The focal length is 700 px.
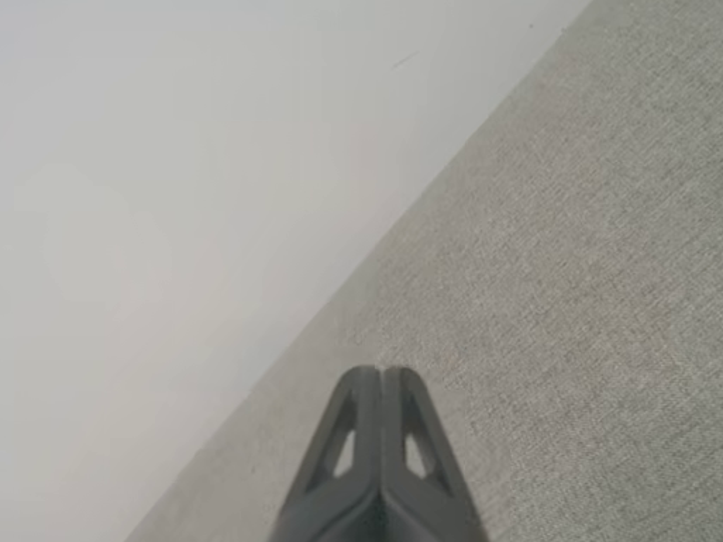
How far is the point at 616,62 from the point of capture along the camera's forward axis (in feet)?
0.975

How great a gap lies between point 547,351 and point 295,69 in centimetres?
36.6

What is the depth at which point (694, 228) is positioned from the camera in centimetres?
21.0

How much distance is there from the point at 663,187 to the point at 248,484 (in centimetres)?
26.9

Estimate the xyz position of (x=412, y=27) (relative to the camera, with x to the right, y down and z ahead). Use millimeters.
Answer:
(39, -187, 531)

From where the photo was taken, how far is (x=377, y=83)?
1.794 ft

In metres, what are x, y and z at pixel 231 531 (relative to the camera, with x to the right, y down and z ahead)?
(-0.069, 0.139, 0.370)

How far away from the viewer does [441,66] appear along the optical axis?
54.7cm

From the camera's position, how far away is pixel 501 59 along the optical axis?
547 millimetres

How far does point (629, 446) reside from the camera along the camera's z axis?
0.190 m

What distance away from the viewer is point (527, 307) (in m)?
0.255

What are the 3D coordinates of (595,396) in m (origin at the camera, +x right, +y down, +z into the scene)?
(0.071, 0.038, 0.208)

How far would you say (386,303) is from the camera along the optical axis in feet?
1.192

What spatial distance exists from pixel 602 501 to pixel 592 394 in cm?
3.3

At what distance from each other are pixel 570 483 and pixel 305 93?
0.407 meters

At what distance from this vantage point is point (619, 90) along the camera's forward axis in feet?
0.928
